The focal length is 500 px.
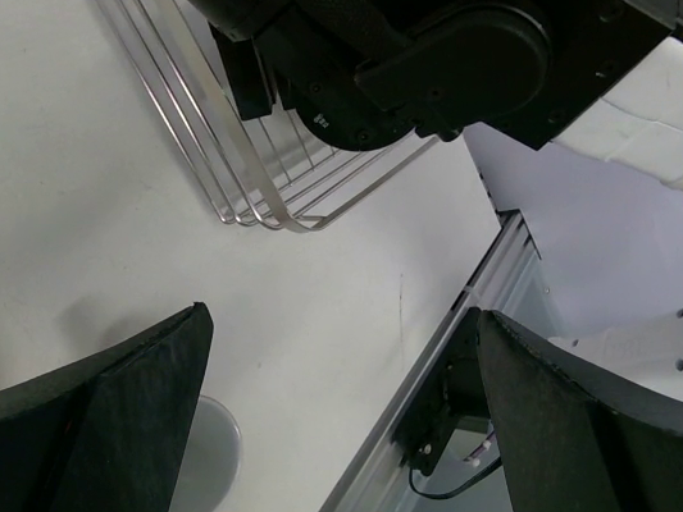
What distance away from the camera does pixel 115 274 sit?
32.7 cm

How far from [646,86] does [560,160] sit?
1.753ft

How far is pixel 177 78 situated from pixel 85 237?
134mm

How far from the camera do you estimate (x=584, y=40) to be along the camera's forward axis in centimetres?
13.4

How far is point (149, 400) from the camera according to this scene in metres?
0.109

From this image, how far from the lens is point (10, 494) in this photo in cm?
6.8

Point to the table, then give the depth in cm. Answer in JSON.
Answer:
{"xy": [108, 202], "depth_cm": 32.8}

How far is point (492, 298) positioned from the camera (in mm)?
643

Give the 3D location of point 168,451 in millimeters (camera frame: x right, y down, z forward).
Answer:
(-41, 46, 119)

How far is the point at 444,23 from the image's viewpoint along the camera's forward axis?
0.135 meters

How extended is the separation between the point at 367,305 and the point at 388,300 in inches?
1.30

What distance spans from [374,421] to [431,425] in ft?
0.247

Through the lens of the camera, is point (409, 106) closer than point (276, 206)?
Yes

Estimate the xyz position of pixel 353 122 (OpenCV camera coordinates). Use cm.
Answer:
(0.5, -5.3, 19.8)

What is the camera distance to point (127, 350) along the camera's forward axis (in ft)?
0.355

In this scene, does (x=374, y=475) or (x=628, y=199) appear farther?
(x=628, y=199)

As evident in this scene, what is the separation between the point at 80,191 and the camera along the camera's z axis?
0.316 meters

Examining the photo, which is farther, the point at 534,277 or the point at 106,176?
the point at 534,277
